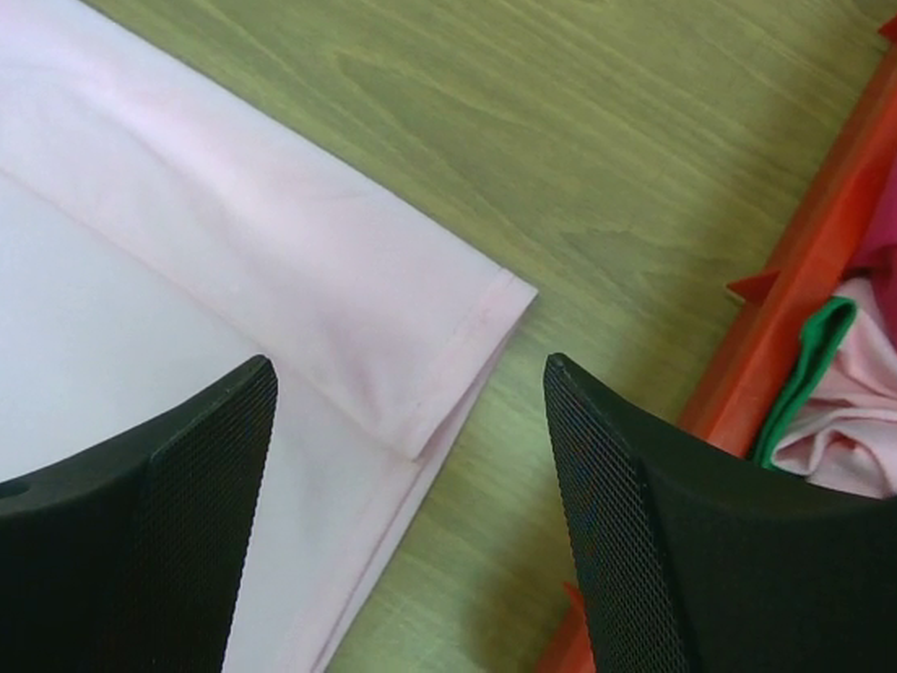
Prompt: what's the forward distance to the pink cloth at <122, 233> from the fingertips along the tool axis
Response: around 11.9 centimeters

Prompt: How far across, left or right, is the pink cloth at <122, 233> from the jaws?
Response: left 13.0 centimeters

